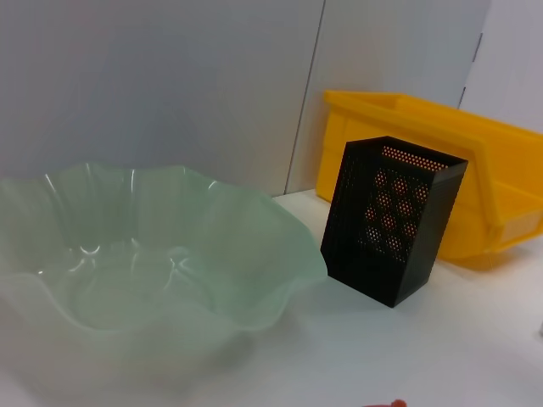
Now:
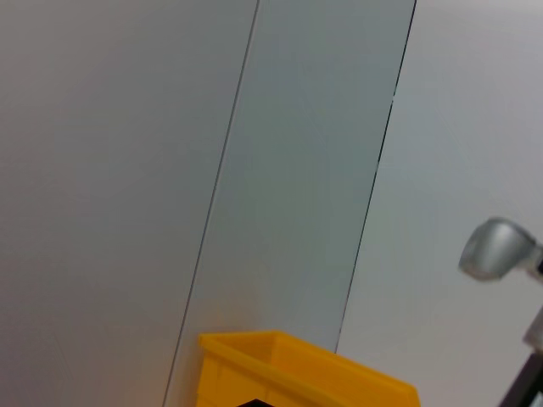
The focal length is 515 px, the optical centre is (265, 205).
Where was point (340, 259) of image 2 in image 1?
[467, 22]
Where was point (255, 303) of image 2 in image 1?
[377, 65]
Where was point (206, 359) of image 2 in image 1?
[331, 115]
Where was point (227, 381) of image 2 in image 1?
[353, 131]
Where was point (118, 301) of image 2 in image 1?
[250, 49]
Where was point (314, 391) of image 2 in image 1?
[444, 131]
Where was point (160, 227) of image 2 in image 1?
out of view
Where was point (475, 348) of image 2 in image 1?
out of view
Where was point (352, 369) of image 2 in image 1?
[479, 123]
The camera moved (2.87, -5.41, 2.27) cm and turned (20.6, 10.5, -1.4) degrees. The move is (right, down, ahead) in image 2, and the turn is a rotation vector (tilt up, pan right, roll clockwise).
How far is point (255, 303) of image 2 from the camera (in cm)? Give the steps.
Same point in image 1: (377, 65)
Lens distortion: small
Corrected for the turn = (377, 65) rotated by (-20.6, -10.5, 1.4) degrees = (279, 257)
Disparity in y = 257 - 303 = -46 px
Pixels from centre = 257 - 205 = 52 px
Depth = (focal length · move down - pixels from centre · move ahead) / disparity = (515 · (-5.41) - 52 · 2.27) / (-46) = (-2786.15 - 118.04) / (-46) = -2904.19 / (-46) = 63.1 cm
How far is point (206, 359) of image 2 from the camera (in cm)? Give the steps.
Same point in image 1: (331, 115)
Lens distortion: small
Corrected for the turn = (331, 115) rotated by (-20.6, -10.5, 1.4) degrees = (235, 303)
Disparity in y = 303 - 359 = -56 px
Pixels from centre = 303 - 205 = 98 px
Depth = (focal length · move down - pixels from centre · move ahead) / disparity = (515 · (-5.41) - 98 · 2.27) / (-56) = (-2786.15 - 222.46) / (-56) = -3008.61 / (-56) = 53.7 cm
